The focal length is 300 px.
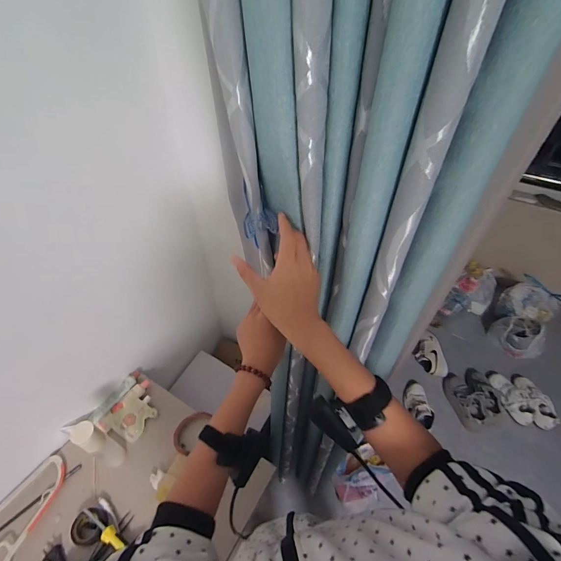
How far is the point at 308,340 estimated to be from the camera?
1.164 ft

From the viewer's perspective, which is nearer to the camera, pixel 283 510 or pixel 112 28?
pixel 112 28

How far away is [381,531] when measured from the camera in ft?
0.916

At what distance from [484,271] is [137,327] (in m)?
1.840

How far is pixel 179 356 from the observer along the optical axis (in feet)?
3.233

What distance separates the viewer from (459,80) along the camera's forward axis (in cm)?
21.4

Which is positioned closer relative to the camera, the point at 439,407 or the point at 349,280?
the point at 349,280

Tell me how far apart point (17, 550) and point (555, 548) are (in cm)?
78.9

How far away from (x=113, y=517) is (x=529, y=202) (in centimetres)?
233.8

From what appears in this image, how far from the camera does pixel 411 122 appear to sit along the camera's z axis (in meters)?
0.252

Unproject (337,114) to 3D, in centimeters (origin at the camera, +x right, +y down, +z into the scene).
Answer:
(5.3, -15.6, 29.0)

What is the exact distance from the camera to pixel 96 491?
23.31 inches

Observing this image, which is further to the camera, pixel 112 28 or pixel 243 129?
pixel 112 28

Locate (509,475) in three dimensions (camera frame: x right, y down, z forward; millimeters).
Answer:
(960, 819, 1277)

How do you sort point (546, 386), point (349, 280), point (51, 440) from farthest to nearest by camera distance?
1. point (546, 386)
2. point (51, 440)
3. point (349, 280)

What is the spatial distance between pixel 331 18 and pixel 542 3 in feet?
0.454

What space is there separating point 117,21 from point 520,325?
1940mm

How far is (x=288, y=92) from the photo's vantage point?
28.8cm

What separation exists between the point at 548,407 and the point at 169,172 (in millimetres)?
1788

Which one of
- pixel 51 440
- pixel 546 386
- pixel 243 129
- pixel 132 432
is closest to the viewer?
pixel 243 129

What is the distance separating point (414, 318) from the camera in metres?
0.411

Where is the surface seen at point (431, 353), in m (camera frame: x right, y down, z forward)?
(0.773, 0.379, 1.565)

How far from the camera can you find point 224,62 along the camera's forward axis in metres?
0.296
